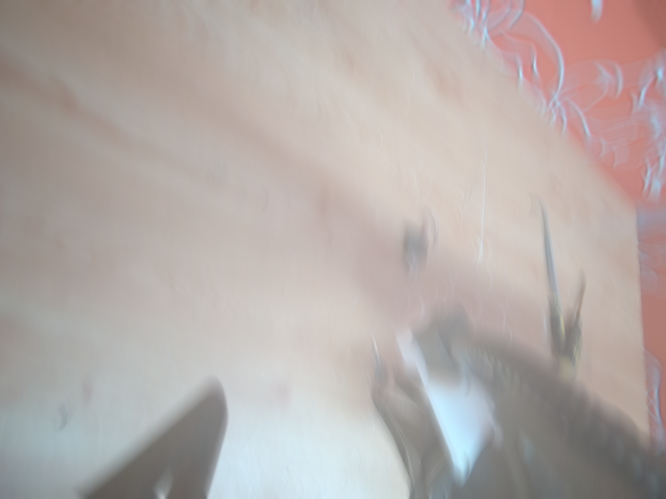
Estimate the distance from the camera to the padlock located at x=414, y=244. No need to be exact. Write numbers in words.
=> Thirty-three centimetres
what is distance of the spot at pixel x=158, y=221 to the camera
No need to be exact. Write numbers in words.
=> Twenty-four centimetres
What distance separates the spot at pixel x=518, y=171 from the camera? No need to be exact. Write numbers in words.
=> Forty-six centimetres
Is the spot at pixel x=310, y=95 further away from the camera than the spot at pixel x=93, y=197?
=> Yes
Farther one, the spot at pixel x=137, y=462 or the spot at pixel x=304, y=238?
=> The spot at pixel x=304, y=238
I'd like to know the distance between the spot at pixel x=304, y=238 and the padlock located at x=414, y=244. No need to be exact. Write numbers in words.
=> Thirteen centimetres
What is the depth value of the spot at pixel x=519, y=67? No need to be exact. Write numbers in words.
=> Fifty-one centimetres
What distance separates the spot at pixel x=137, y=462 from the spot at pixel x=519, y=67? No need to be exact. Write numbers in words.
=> Seventy-two centimetres
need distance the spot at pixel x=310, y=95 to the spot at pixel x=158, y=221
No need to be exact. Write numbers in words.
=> Nineteen centimetres
